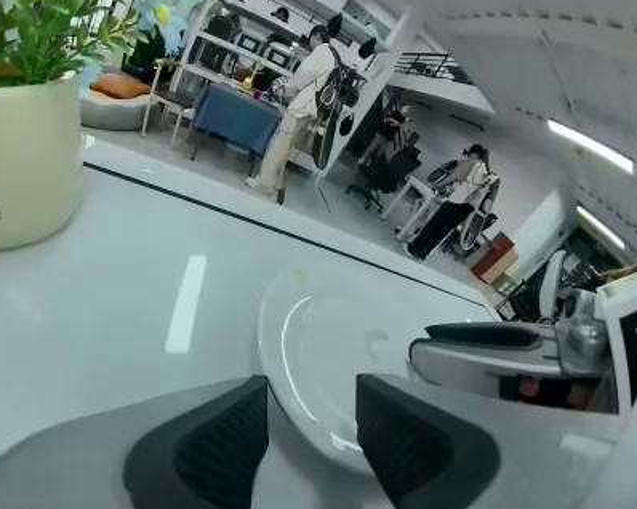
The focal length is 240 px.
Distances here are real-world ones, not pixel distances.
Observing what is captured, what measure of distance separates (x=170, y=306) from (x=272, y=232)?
0.117m

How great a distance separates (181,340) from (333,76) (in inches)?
80.25

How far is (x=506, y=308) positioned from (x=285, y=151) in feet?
13.315

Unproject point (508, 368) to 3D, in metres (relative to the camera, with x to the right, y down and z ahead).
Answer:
(0.107, 0.064, 0.109)

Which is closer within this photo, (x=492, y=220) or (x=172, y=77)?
(x=172, y=77)

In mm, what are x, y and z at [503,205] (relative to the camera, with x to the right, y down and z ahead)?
(3800, -1010, 4253)

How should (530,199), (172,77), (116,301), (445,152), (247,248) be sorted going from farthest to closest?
1. (445,152)
2. (530,199)
3. (172,77)
4. (247,248)
5. (116,301)

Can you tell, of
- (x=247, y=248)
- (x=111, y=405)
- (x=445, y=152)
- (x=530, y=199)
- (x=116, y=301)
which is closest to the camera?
(x=111, y=405)

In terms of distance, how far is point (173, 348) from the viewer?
0.097 metres

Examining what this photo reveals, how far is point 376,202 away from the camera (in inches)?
145.04

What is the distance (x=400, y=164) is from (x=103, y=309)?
3.854 m

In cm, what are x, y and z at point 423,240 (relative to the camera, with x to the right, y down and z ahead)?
(132.2, -17.4, 291.8)

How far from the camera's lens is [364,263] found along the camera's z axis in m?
0.265

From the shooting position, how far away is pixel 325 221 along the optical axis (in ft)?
7.810

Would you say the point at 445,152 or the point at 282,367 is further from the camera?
the point at 445,152

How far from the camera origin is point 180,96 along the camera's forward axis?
1765 mm

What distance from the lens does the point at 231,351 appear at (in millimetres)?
112

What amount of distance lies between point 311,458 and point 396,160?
386.3cm

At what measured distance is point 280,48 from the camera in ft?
6.854

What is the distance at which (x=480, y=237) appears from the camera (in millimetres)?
4390

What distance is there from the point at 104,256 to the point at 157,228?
0.140 ft

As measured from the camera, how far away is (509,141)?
4.048m

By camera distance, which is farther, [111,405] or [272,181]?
[272,181]
